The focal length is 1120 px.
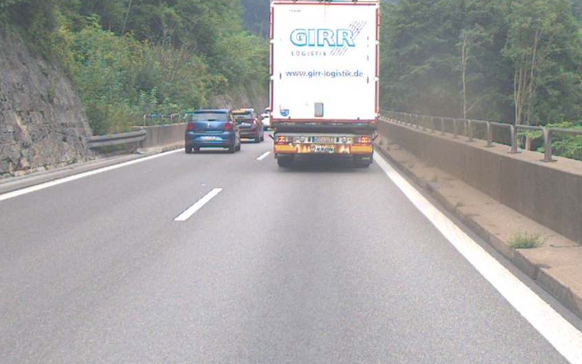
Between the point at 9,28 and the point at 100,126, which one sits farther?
the point at 100,126

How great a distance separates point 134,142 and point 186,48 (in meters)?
38.5

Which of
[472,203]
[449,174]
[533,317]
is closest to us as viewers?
[533,317]

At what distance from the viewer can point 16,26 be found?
29.0m

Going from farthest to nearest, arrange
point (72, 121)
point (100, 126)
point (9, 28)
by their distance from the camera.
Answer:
point (100, 126), point (72, 121), point (9, 28)

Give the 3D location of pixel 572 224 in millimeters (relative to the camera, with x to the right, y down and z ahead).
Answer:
(3012, 428, 11964)

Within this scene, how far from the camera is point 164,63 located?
7469 centimetres

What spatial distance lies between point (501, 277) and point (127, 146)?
1123 inches

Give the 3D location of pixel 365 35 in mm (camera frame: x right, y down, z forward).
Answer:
(1694, -3163, 25292)

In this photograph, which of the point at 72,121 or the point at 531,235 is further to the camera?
the point at 72,121

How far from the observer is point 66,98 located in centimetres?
3149

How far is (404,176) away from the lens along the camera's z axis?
82.2 ft

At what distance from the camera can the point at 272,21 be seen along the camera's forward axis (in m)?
25.4

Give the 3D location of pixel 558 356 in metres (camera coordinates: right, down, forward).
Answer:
(1.69, 1.05, 7.13)

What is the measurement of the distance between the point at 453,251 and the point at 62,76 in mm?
21399

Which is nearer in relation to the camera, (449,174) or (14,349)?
(14,349)

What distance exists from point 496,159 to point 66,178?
10.2 metres

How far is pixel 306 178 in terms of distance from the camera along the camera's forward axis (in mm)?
24753

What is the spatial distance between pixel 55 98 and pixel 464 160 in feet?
42.9

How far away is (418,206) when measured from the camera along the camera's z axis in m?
17.6

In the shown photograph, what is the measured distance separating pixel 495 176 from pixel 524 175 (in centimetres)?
257

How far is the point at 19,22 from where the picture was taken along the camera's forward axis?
95.9 feet

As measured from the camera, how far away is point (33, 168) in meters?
25.7
